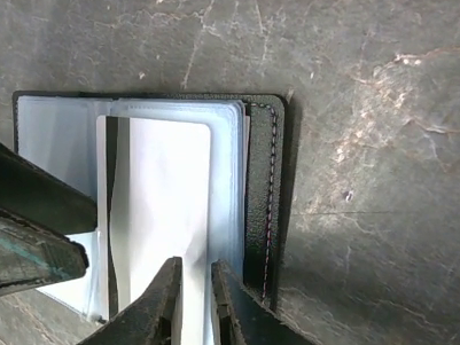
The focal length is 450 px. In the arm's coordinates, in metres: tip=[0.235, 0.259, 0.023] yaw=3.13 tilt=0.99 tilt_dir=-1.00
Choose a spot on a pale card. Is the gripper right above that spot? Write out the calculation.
Pale card: pixel (164, 185)
Going straight down, the gripper lands at: (203, 266)
Offset right in the image: about -0.015 m
Offset up in the image: about 0.028 m
Image right, in the arm's axes = (cos(yaw), sin(yaw)) = (cos(3.13), sin(3.13)) = (-1.000, 0.012)
Image up, in the arm's axes = (-sin(yaw), cos(yaw)) = (-0.012, -1.000)
Move = offset right * image right + offset up * image up = -0.015 * (-1.000, 0.012) + 0.028 * (-0.012, -1.000) = (0.015, -0.028) m
New position = tip + move = (0.235, 0.259) + (0.015, -0.028) = (0.250, 0.231) m
Length of the move = sqrt(0.015^2 + (-0.028)^2) = 0.032 m
Lined up (within 0.02 m)? 0.032 >= 0.02, so no
